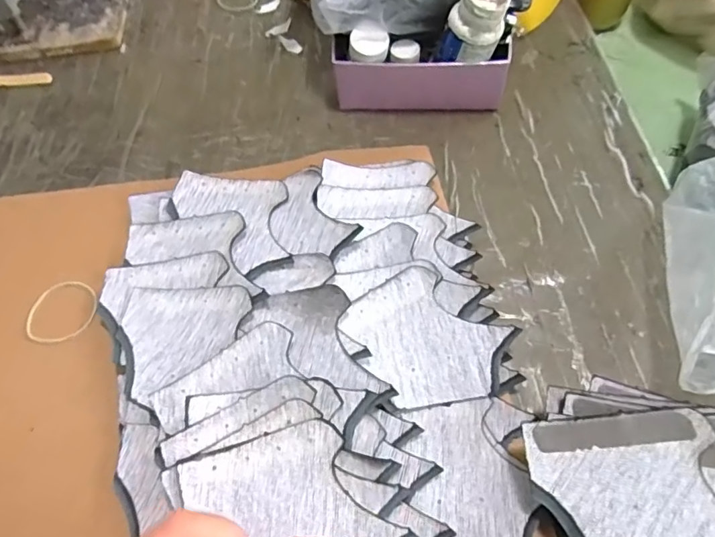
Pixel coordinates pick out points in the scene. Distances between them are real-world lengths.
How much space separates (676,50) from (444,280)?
46.1 centimetres

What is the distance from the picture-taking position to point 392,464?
1.091ft

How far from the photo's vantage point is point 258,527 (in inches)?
12.54

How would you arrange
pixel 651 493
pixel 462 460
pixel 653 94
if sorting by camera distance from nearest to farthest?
1. pixel 651 493
2. pixel 462 460
3. pixel 653 94

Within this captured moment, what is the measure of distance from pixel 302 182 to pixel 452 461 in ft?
0.844

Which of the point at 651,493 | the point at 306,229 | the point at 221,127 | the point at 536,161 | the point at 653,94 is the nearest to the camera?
the point at 651,493

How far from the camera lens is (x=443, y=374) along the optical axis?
36.6 cm

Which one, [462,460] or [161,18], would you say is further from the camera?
[161,18]

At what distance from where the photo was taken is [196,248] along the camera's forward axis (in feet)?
1.399

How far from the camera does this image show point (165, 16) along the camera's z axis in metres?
0.636

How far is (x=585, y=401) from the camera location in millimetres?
321

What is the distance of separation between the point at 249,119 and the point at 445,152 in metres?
0.206

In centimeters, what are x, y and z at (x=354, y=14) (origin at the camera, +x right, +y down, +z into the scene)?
(-0.3, -23.0, 46.3)

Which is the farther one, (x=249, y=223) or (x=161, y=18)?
(x=161, y=18)

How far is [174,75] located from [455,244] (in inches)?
15.12

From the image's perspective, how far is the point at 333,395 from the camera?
1.136ft

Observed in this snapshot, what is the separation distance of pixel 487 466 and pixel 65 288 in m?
0.364

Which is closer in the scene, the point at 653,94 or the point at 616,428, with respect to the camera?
the point at 616,428

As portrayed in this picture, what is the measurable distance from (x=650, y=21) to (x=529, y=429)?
22.45 inches

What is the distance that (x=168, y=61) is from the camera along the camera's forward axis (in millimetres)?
596

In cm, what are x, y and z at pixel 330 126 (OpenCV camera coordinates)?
(-2.8, -14.5, 52.5)

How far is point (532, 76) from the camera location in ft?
1.748

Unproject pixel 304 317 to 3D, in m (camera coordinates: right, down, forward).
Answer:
(-0.040, 0.036, 0.383)
